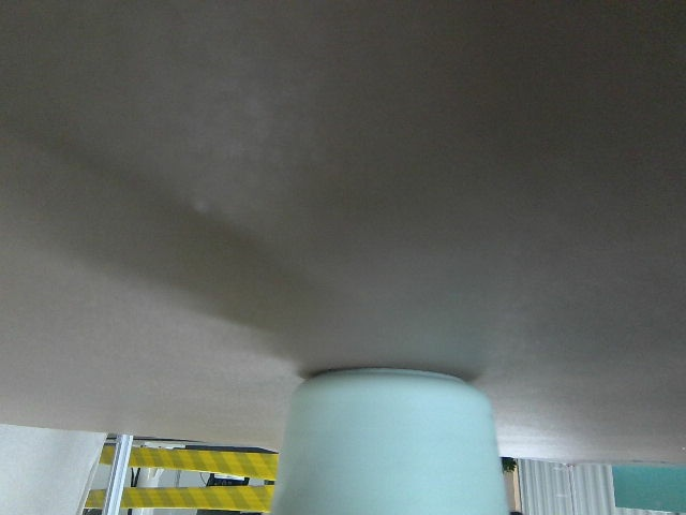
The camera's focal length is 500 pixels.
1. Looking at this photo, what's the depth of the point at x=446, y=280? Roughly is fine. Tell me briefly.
Approximately 67mm.
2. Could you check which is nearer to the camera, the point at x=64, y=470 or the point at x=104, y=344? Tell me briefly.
Looks like the point at x=104, y=344.
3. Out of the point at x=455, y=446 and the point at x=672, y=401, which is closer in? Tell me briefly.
Going with the point at x=455, y=446.
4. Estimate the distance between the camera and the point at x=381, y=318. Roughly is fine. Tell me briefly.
It's 85mm away.
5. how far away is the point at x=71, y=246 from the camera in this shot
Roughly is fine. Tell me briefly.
The point at x=71, y=246 sits about 63mm away.
